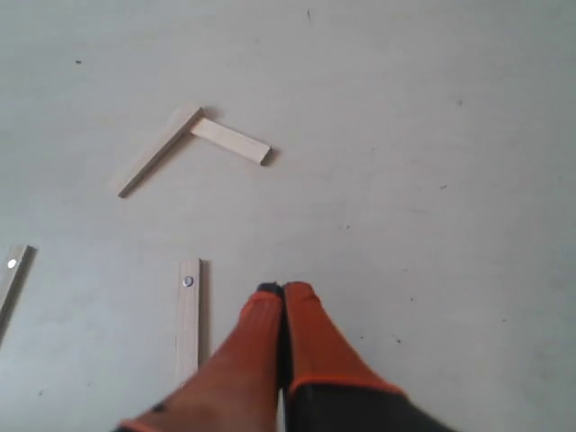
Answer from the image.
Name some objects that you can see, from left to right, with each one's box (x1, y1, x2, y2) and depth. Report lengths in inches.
wooden block: [114, 104, 203, 198], 15.9 in
wooden block: [175, 258, 202, 385], 13.4 in
wooden block: [190, 118, 271, 165], 14.7 in

